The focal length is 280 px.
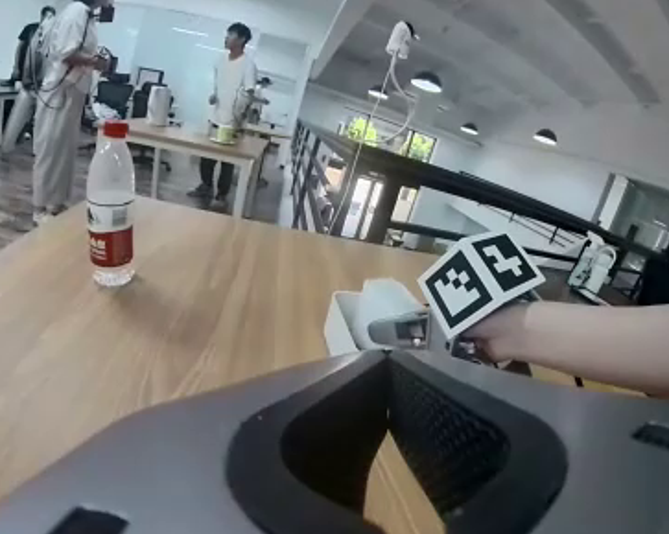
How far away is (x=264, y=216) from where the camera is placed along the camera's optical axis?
9.059ft

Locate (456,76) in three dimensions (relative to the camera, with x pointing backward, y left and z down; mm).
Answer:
(-4599, -2460, -4009)

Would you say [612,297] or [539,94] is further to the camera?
[539,94]

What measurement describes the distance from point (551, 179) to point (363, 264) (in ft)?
19.239

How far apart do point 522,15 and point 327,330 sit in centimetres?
456.8

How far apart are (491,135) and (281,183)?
475.5cm

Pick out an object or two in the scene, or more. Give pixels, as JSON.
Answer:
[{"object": "water bottle", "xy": [111, 208]}, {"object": "holder", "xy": [349, 319]}]

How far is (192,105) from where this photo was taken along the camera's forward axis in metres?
3.969

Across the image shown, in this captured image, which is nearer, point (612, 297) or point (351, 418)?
point (351, 418)

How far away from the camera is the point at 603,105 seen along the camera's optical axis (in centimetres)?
315.0

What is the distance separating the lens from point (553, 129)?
411.2 cm

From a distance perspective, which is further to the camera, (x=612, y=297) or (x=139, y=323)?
(x=612, y=297)

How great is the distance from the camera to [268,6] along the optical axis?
3421 millimetres

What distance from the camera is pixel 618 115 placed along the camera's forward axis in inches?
116.09

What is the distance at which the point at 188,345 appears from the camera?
1.110ft

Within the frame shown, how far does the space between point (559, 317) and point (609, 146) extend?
6.079 m

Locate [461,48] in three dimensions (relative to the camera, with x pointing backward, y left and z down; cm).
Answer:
(-363.5, -214.2, -386.7)

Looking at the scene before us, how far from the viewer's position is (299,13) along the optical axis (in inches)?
139.77
